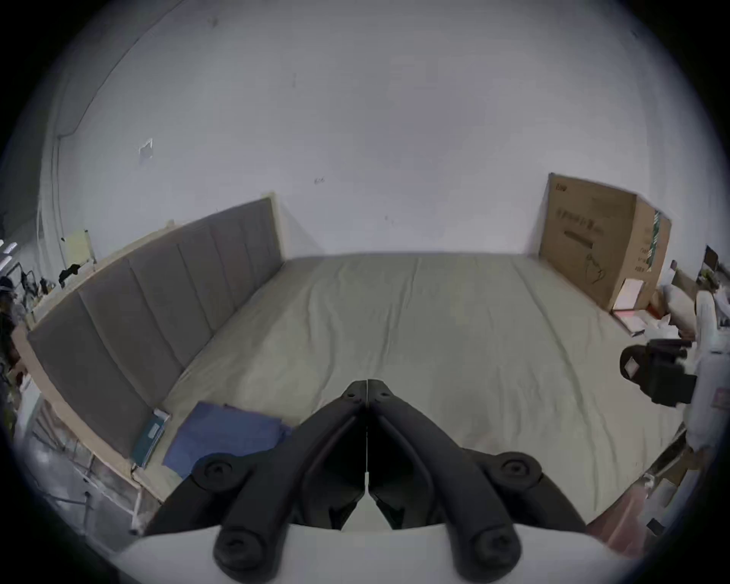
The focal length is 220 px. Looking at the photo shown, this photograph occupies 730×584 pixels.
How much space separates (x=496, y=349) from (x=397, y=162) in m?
0.876

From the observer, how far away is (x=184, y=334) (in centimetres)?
46.8

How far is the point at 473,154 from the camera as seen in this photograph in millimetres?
811

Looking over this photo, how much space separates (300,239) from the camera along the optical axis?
3.685 feet

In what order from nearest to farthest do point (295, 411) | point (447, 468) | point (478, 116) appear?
point (447, 468), point (295, 411), point (478, 116)

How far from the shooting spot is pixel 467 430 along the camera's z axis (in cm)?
30.5

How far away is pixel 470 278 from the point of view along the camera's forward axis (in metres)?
0.789

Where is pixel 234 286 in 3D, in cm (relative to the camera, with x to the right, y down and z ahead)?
(-48.6, -2.4, 71.0)

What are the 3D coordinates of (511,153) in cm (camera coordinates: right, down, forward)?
(72.8, -69.6, 76.6)

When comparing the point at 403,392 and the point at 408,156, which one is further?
the point at 408,156

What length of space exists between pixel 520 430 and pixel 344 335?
18.32 inches

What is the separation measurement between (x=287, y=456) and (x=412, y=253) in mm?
1083

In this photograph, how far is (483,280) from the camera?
775 millimetres

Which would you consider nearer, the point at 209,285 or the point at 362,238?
the point at 209,285

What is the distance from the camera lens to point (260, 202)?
0.863 m

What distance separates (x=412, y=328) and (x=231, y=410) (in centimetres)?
47.3

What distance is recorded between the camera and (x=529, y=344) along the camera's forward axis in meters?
0.454

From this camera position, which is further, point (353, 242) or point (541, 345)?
point (353, 242)

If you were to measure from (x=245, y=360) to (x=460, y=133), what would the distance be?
122.4 cm

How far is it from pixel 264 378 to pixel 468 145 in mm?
1204

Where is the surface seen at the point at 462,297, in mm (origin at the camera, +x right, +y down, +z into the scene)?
(323, 16, 677)

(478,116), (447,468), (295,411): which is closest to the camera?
(447,468)

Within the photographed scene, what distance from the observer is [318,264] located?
1037 millimetres
